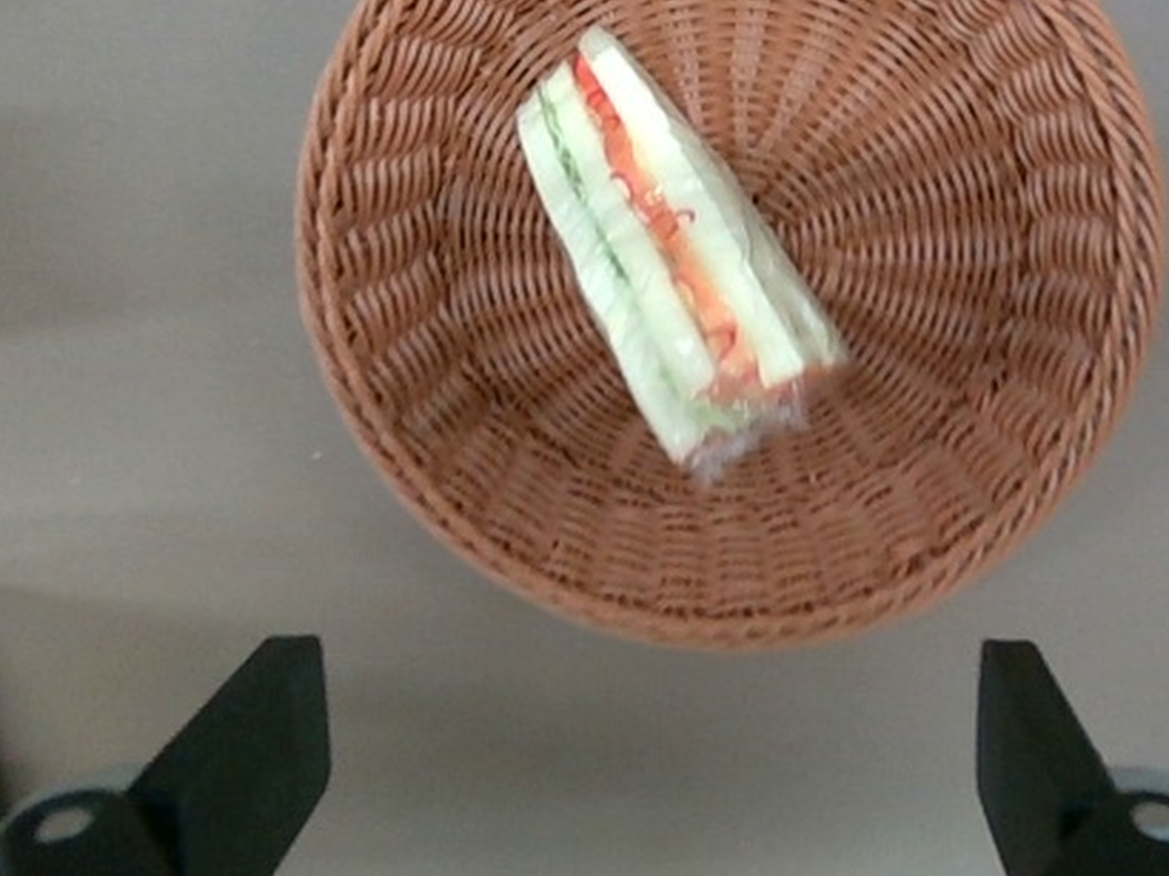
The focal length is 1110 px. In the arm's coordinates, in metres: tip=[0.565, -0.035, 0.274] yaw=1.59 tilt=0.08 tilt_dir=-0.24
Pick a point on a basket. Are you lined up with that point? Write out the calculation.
Basket: pixel (965, 29)
Going straight down, the gripper lands at: (707, 358)
Offset right in the picture ≈ 0.088 m
Offset up in the picture ≈ 0.087 m
Picture right, in the arm's axes = (cos(yaw), sin(yaw)) = (cos(1.59), sin(1.59)) = (-0.019, 1.000)
Picture up, in the arm's axes = (-sin(yaw), cos(yaw)) = (-1.000, -0.019)
Move = offset right × picture right + offset up × picture up = 0.088 × (-0.019, 1.000) + 0.087 × (-1.000, -0.019) = (-0.089, 0.086) m
Target = tip + move = (0.565, -0.035) + (-0.089, 0.086) = (0.476, 0.051) m
Length of the move = √((-0.089)² + 0.086²) = 0.124 m
Lined up (within 0.02 m)? 0.124 ≥ 0.02, so no
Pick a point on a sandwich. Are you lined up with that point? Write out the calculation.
Sandwich: pixel (671, 258)
Going straight down, the gripper lands at: (707, 358)
Offset right in the picture ≈ -0.011 m
Offset up in the picture ≈ 0.023 m
Picture right, in the arm's axes = (cos(yaw), sin(yaw)) = (cos(1.59), sin(1.59)) = (-0.019, 1.000)
Picture up, in the arm's axes = (-sin(yaw), cos(yaw)) = (-1.000, -0.019)
Move = offset right × picture right + offset up × picture up = -0.011 × (-0.019, 1.000) + 0.023 × (-1.000, -0.019) = (-0.023, -0.011) m
Target = tip + move = (0.565, -0.035) + (-0.023, -0.011) = (0.542, -0.046) m
Length of the move = √((-0.023)² + (-0.011)²) = 0.025 m
Lined up (within 0.02 m)? 0.025 ≥ 0.02, so no
